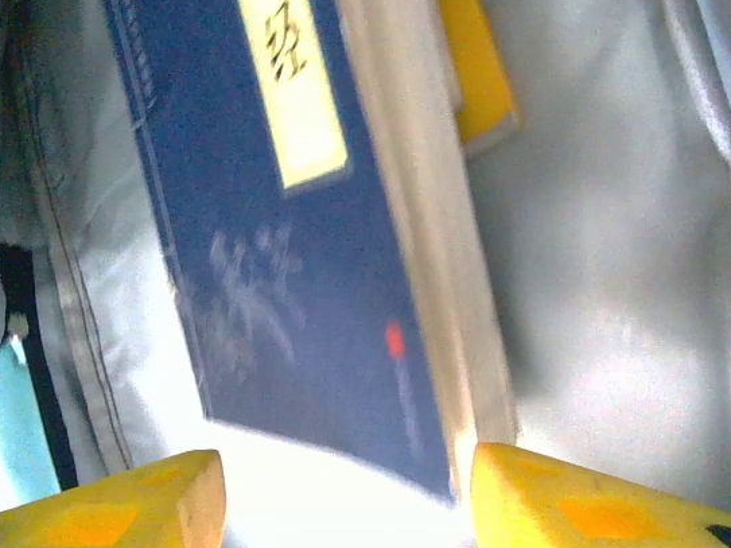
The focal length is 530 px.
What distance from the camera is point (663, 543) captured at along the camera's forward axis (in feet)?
0.202

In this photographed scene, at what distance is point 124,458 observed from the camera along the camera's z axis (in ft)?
0.864

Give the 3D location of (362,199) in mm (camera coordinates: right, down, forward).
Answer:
(-1, -16, 112)

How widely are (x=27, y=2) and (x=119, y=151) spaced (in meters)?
0.107

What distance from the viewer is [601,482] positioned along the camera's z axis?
0.076m

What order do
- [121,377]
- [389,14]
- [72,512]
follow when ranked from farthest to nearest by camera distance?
[121,377] → [389,14] → [72,512]

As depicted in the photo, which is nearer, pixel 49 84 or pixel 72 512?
pixel 72 512

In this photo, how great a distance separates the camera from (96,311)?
0.879 ft

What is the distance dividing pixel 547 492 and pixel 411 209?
5.6 cm

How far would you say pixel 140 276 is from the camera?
0.248 metres

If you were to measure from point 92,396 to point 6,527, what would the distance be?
22.5 cm

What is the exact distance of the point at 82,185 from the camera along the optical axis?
26.2 cm

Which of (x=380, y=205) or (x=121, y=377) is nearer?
(x=380, y=205)

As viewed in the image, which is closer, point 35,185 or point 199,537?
point 199,537

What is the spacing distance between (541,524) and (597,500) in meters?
0.012

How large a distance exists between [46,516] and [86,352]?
226 millimetres

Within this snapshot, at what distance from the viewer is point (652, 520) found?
67 millimetres

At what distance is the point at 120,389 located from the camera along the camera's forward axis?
0.264 metres

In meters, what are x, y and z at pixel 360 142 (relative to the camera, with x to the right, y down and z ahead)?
(-0.001, -0.027, 0.109)

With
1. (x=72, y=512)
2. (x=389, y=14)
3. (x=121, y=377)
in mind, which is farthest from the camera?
(x=121, y=377)

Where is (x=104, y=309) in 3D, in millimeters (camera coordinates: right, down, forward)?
(-135, 18, 265)

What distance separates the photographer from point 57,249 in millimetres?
269

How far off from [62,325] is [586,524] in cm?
27.1
